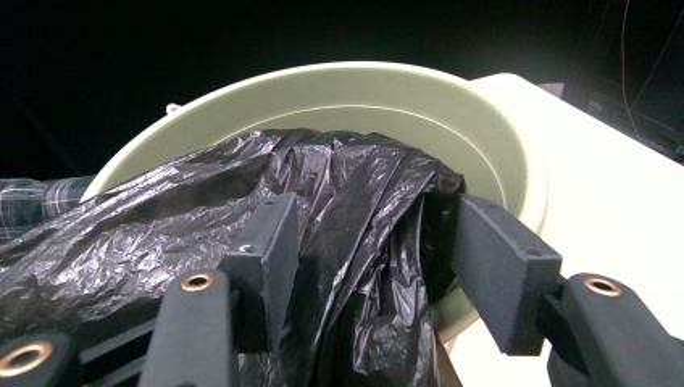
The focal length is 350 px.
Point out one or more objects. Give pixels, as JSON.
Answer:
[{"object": "bag", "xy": [355, 186]}]

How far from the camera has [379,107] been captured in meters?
0.259

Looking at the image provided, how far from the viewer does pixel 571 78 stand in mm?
1473

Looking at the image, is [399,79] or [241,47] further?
[241,47]

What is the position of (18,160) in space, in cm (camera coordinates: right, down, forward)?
(-108.0, -11.0, 116.5)

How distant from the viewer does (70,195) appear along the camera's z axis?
0.377 metres

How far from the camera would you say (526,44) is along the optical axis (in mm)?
1360

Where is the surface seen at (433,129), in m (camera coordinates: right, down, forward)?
(0.062, -0.043, 0.238)

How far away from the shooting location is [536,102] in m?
0.552

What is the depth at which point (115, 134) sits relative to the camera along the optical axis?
1.193m

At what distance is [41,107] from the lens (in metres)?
1.082

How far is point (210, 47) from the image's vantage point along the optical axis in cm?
109.6

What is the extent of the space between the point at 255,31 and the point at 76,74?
553 mm

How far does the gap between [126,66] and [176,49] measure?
0.163m

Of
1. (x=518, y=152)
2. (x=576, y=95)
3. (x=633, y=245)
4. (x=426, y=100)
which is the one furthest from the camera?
(x=576, y=95)

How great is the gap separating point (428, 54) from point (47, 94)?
1257 millimetres

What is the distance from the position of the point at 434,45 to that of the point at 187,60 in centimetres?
85.2

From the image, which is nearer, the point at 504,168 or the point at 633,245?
the point at 504,168
